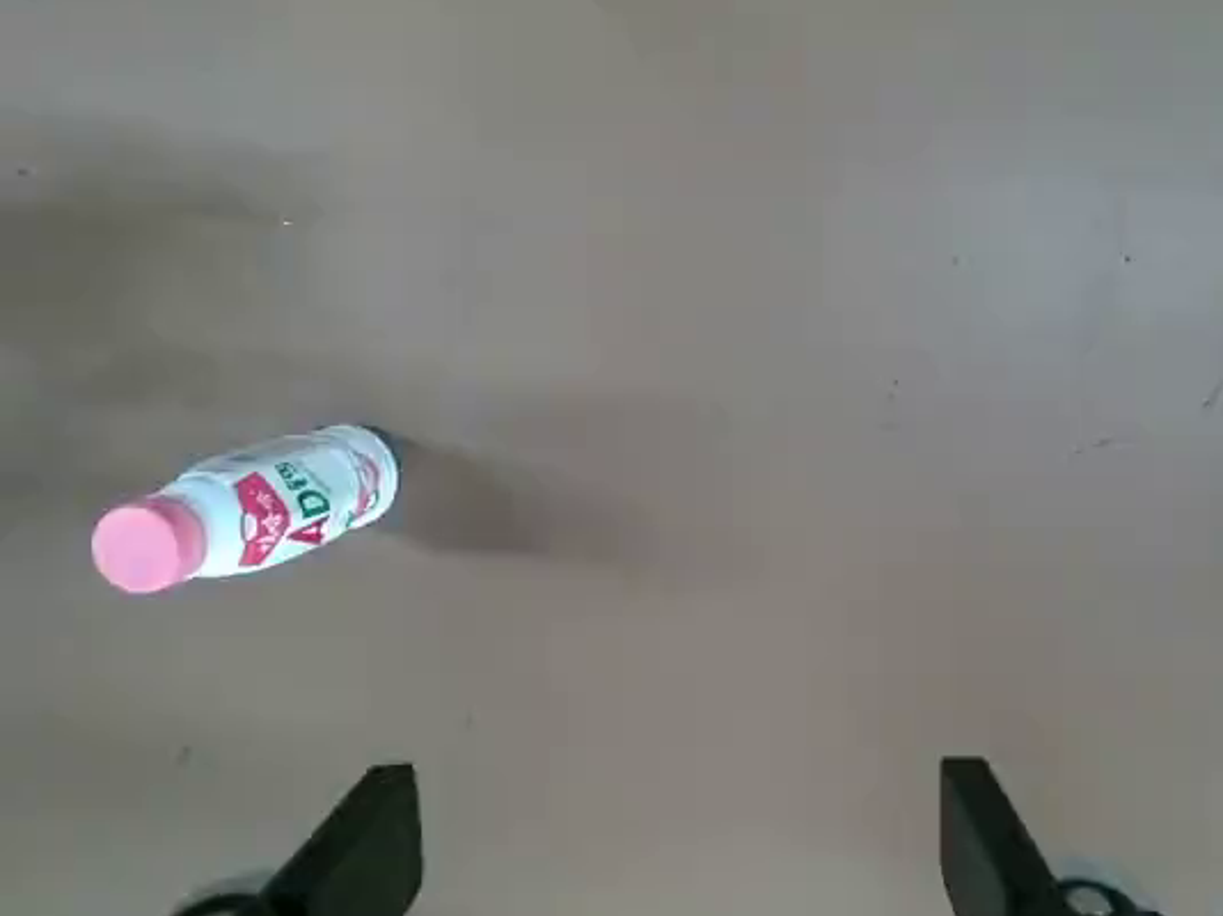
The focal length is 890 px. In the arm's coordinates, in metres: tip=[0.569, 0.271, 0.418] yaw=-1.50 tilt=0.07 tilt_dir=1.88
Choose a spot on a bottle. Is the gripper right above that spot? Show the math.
Bottle: at (248, 509)
Going straight down, the gripper lands at: (769, 458)
Offset right in the picture ≈ -0.243 m
Offset up in the picture ≈ -0.003 m
Picture right, in the arm's axes = (cos(yaw), sin(yaw)) = (cos(-1.50), sin(-1.50)) = (0.071, -0.997)
Picture up, in the arm's axes = (-sin(yaw), cos(yaw)) = (0.997, 0.071)
Move = offset right × picture right + offset up × picture up = -0.243 × (0.071, -0.997) + (-0.003) × (0.997, 0.071) = (-0.020, 0.242) m
Target = tip + move = (0.569, 0.271) + (-0.020, 0.242) = (0.549, 0.513) m
Length of the move = √((-0.020)² + 0.242²) = 0.243 m
Lined up (within 0.02 m)? 0.243 ≥ 0.02, so no
